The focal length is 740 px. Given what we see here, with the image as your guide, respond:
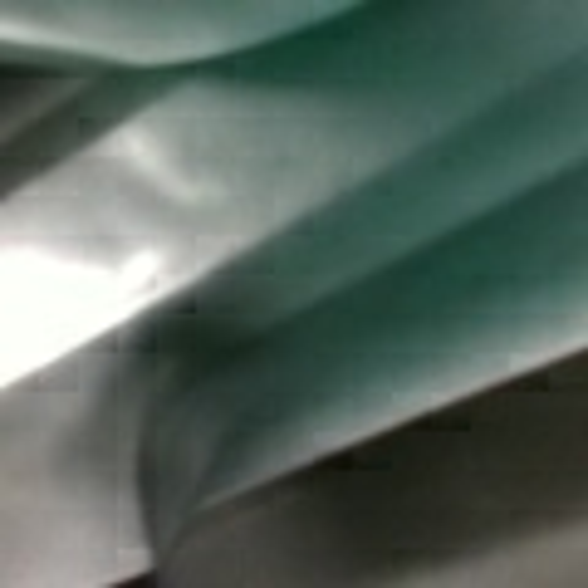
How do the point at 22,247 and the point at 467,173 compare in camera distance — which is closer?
the point at 467,173

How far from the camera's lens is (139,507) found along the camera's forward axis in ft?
0.227

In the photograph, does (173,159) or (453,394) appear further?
(173,159)

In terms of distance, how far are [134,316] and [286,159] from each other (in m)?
0.022

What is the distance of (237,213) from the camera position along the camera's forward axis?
0.071m

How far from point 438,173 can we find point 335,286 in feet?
0.041

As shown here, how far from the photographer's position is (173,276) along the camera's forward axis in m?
0.074

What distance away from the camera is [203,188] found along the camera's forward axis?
0.239ft

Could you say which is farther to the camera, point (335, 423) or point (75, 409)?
point (75, 409)

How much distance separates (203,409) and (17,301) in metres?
0.029

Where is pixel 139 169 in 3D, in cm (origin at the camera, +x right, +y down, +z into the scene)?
(-1.8, -1.5, 7.6)

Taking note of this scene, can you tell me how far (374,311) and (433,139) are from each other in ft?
0.052

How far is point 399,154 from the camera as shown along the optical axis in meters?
0.064

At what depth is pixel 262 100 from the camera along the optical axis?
0.070 meters

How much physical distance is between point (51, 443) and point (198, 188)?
0.030 m

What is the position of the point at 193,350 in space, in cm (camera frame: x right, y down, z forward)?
(-1.2, 0.3, 7.1)

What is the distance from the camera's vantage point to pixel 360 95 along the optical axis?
0.066 m

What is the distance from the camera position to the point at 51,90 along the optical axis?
82mm

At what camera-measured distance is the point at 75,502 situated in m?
0.073

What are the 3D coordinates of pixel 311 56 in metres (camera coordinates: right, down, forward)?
(-0.001, -0.024, 0.067)
